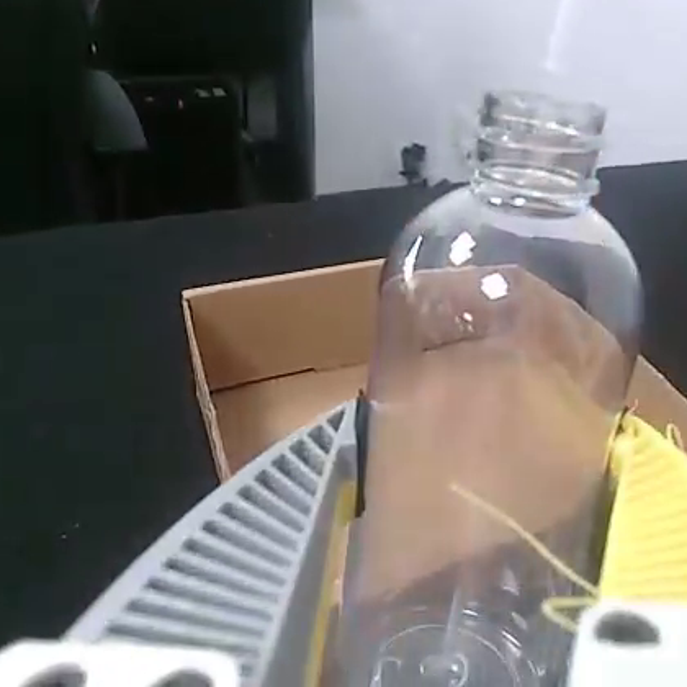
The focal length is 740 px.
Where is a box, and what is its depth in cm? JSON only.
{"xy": [280, 342], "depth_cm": 33.8}
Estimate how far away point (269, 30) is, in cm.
152.7
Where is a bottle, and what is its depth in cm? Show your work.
Location: (501, 368)
Edges: (370, 381), (619, 411)
Apparent span = sqrt((619 - 370)**2 + (411 - 381)**2) = 251 px
True span ~ 3.7 cm
Depth = focal length * true span / apparent span = 740 * 3.7 / 251 = 10.9 cm
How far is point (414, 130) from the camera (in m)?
1.699
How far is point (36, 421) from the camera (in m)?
0.316
